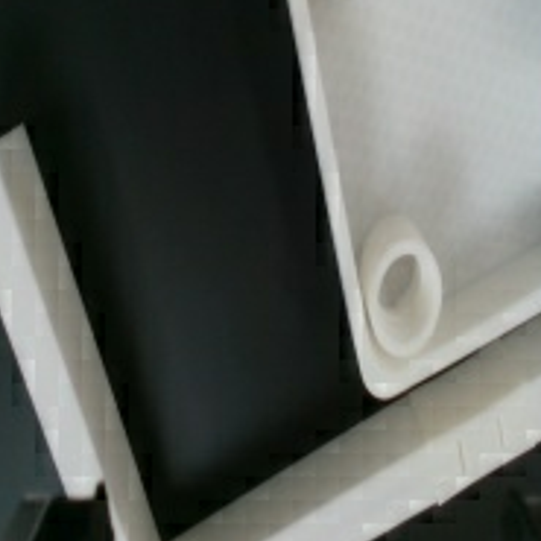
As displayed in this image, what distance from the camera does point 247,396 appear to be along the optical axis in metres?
0.26

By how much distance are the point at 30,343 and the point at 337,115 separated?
0.512 feet

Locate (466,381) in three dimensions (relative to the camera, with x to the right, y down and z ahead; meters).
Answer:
(0.103, 0.033, 0.242)

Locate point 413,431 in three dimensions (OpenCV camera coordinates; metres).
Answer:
(0.074, 0.047, 0.238)

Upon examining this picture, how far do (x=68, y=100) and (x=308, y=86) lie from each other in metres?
0.12

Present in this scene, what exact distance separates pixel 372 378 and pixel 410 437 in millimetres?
37

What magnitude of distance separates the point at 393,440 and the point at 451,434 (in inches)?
1.13

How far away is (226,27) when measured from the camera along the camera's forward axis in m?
0.22

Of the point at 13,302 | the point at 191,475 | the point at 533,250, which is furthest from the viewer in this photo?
the point at 191,475

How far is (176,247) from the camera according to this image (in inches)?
9.36

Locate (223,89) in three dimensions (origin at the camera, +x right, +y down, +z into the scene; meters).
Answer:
(-0.022, -0.049, 0.223)

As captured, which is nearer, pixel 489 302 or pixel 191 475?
pixel 489 302

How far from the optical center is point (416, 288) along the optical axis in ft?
0.74

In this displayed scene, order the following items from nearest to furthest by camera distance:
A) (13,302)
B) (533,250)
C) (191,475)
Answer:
(13,302) < (533,250) < (191,475)

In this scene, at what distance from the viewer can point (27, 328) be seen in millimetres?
214

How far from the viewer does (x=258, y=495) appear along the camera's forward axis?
26.1 cm

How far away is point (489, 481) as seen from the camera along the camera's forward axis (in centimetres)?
26.6

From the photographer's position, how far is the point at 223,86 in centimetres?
22.3

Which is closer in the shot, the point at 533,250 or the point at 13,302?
the point at 13,302

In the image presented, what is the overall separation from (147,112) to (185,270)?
48 mm

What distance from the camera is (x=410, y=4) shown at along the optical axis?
0.702 feet

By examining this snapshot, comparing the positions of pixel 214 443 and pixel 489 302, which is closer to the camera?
pixel 489 302

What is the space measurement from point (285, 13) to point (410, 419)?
0.438ft
